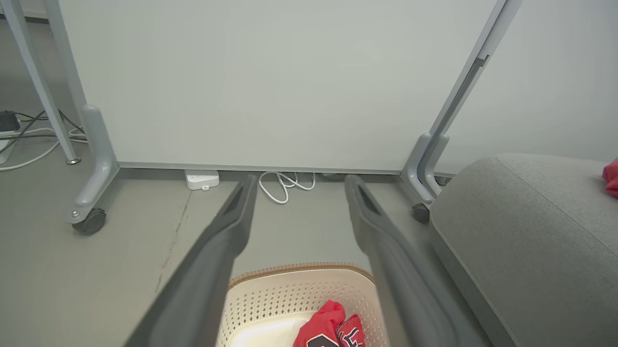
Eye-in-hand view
Estimate how far from the lens the point at 345,104 is. Answer in centimetres.
Approx. 66.5 cm.
Estimate how far from the lens the jersey @ 332,328 is. Answer in centimetres.
Approx. 39.3 cm.
Estimate how far from the lens the basket @ 299,266 is. Answer in centimetres.
Approx. 40.5 cm.
Estimate how far from the lens the point at 447,252 is. Answer in centimetres.
Approx. 57.1 cm.
Estimate how far from the lens the point at 289,151 is. Answer in centimetres.
Approx. 72.8 cm.
